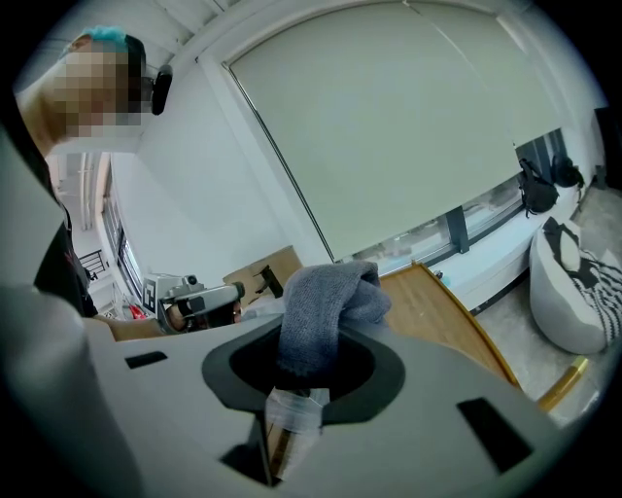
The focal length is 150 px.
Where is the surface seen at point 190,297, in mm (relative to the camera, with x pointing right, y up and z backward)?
(-158, -72, -158)

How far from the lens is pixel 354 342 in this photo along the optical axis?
6.6 centimetres

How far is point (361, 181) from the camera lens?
777 millimetres

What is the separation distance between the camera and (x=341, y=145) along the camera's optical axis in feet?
2.439

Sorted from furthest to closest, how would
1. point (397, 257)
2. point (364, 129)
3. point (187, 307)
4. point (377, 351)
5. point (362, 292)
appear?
1. point (397, 257)
2. point (364, 129)
3. point (187, 307)
4. point (362, 292)
5. point (377, 351)

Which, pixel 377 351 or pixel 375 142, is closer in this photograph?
pixel 377 351

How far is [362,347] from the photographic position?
0.061 meters

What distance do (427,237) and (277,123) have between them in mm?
1411

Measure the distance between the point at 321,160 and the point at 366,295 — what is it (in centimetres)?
87.2

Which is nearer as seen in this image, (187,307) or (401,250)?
(187,307)

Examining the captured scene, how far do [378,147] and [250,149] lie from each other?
2.306 ft

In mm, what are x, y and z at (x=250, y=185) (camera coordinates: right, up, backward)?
(-308, 310, -720)

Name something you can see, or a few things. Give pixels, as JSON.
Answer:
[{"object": "boards", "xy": [443, 301]}]

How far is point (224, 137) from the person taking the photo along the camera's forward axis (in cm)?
67.5

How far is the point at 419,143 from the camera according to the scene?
24.90 inches

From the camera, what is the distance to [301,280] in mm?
94

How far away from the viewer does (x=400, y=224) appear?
30.95 inches

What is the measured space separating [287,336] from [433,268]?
1.135 m
